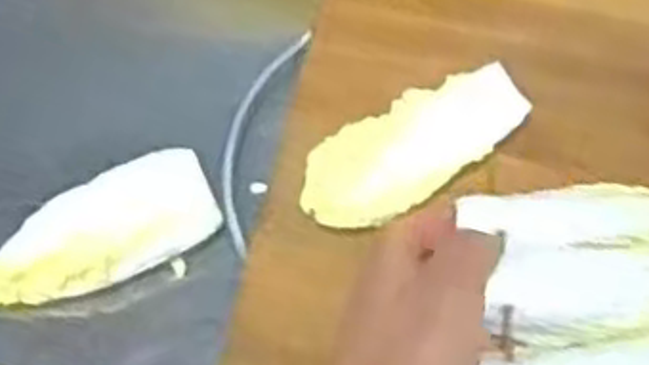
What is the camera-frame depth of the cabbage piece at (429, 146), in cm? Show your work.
Edges: (302, 211), (518, 88)
Physical size across the line of sight ≈ 10.4 cm
Size in the image = √((518 - 302)² + (211 - 88)²) = 249 px
Focal length ≈ 1190 px
Depth = focal length × physical size / size in the image = 1190 × 10.4 / 249 = 49.7 cm
